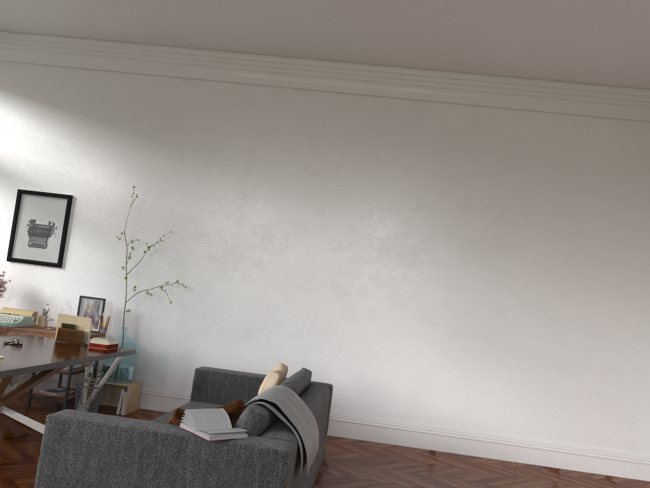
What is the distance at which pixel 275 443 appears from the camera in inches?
118

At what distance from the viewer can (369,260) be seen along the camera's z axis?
6515 mm

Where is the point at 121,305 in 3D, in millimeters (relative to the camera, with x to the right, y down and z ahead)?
(-2219, 669, 6716)

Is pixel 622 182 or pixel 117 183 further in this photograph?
pixel 117 183

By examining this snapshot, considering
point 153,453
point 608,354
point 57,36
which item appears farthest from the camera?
point 57,36

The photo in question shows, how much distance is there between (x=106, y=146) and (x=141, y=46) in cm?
119

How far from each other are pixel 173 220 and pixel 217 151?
0.90 m

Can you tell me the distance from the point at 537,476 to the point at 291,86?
184 inches

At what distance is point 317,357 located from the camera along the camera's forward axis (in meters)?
6.46

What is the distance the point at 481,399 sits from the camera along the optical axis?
6251mm

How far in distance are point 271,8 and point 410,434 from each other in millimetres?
4398

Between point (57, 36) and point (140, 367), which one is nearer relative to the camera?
point (140, 367)

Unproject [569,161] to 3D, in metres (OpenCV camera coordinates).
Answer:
(2.57, -0.87, 6.43)

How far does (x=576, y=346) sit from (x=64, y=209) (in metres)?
5.71

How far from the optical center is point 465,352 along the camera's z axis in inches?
249

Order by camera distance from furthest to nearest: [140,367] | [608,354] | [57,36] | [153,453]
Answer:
[57,36] > [140,367] > [608,354] > [153,453]

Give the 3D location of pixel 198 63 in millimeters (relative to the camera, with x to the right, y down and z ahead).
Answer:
(-1406, -2009, 6897)

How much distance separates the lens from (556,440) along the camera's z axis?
6139mm

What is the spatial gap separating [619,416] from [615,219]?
201 cm

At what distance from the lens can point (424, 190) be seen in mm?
6538

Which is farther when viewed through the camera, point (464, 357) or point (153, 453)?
point (464, 357)

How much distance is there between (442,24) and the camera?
221 inches

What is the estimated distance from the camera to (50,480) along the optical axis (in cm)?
301
